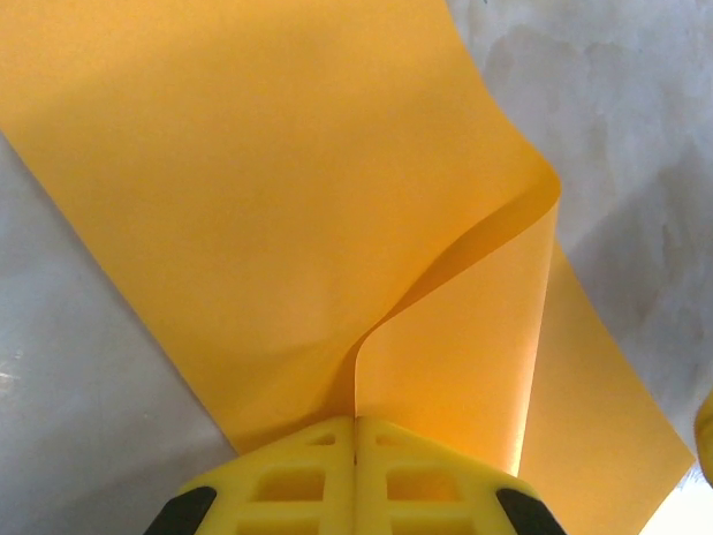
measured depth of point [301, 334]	0.092 m
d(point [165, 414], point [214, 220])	0.036 m
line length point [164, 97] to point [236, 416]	0.061 m
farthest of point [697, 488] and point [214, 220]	point [697, 488]
